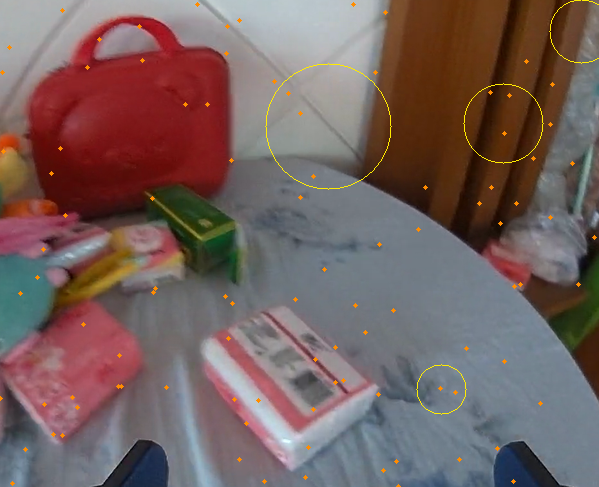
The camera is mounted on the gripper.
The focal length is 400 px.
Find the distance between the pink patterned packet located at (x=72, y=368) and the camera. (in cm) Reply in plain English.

I'd say 27.9cm.

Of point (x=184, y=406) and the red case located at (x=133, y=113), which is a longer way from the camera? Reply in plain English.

The red case located at (x=133, y=113), I'd say.

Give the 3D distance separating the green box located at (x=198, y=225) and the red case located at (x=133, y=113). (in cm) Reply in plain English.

It comes to 18.6cm.

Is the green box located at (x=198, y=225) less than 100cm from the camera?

yes

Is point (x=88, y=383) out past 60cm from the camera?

no

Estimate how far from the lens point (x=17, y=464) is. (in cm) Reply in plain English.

It's about 24.0cm away.

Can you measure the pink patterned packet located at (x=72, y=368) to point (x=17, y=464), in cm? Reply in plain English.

Straight line: 10.8cm.

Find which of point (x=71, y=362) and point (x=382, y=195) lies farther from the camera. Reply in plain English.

Point (x=382, y=195) is deeper.

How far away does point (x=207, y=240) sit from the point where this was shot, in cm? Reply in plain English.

The depth is 43.7cm.

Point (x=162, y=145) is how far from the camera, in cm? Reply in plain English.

Approximately 51.0cm.

